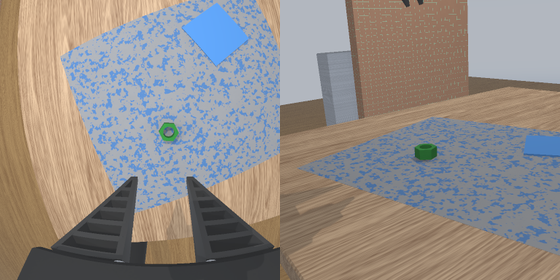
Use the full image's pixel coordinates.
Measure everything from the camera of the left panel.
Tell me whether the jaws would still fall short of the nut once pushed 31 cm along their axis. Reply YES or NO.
NO
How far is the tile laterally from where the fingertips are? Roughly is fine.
right by 11 cm
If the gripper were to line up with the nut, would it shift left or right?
right
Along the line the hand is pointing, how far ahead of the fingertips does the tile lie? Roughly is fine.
about 28 cm
